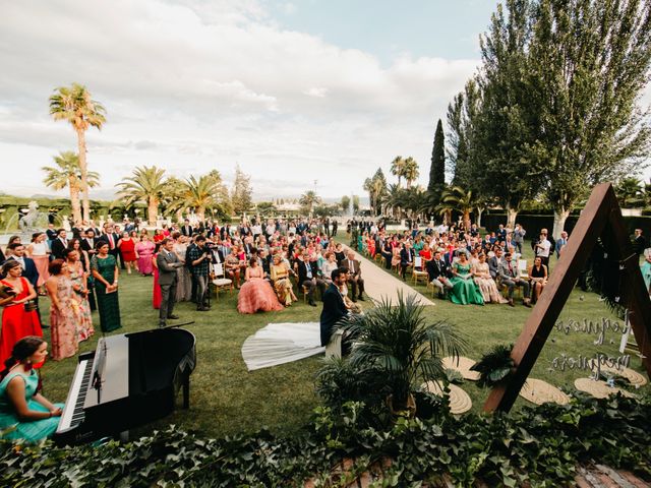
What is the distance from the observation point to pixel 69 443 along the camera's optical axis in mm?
2717

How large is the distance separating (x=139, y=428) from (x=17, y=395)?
1450mm

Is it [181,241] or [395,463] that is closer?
[395,463]

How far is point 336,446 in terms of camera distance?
246 centimetres

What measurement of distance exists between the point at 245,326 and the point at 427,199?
105 feet

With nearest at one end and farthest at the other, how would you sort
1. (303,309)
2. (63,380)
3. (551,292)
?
1. (551,292)
2. (63,380)
3. (303,309)

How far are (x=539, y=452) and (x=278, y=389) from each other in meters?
3.43

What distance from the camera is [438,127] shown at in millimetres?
39969

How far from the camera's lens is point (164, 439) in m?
2.46

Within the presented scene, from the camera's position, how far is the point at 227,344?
6.37 meters

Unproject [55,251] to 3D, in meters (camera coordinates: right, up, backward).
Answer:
(-8.29, -0.23, -9.41)

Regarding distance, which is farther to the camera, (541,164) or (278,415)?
(541,164)

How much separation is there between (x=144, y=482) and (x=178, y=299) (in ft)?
25.8

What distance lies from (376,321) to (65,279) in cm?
580

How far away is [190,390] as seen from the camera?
15.5 ft

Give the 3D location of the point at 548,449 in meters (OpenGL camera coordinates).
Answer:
(1.77, -1.63, -2.42)

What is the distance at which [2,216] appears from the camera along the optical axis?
80.6ft

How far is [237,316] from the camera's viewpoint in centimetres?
814

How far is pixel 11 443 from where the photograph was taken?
2340 millimetres

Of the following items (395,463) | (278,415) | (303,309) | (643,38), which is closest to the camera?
(395,463)

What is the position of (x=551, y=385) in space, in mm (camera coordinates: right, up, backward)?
(3519, -2206, -4766)

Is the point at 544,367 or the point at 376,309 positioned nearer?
the point at 376,309

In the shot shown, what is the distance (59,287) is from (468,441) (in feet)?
22.1
